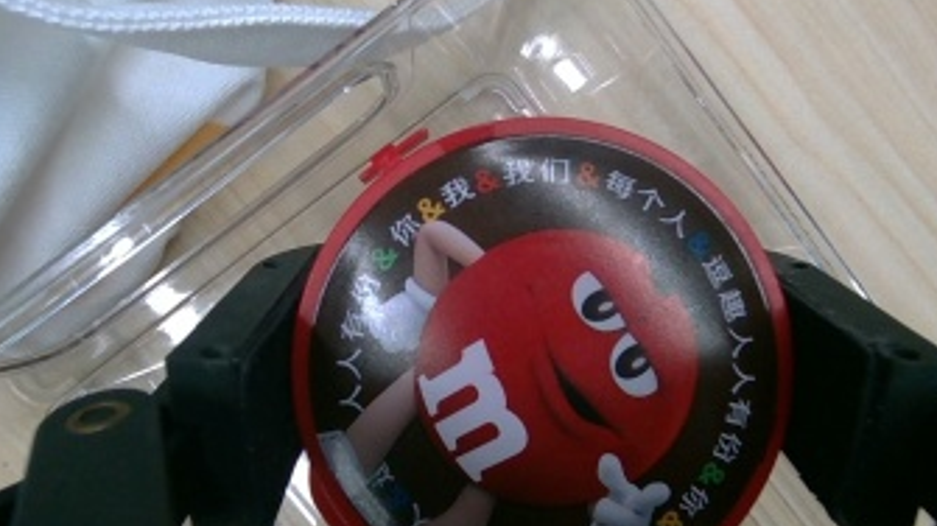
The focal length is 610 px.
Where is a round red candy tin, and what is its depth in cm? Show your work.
Pixel: (544, 365)
Endpoints: (297, 348), (787, 348)
Span in the image = 787 - 297 = 490 px
Physical span: about 6.0 cm
Depth = focal length * physical span / span in the image = 610 * 6.0 / 490 = 7.5 cm
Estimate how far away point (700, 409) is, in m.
0.07
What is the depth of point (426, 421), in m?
0.07
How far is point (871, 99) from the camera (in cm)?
17.9
